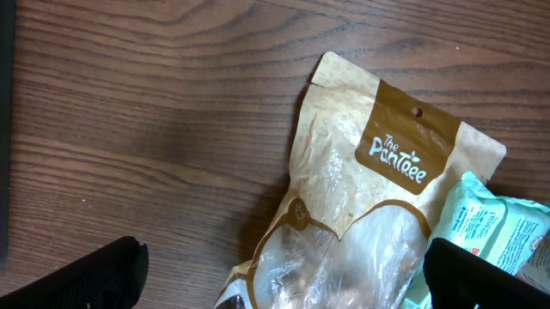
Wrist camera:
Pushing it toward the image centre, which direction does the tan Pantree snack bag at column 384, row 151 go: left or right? left
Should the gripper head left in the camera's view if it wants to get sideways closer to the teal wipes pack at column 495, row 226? no
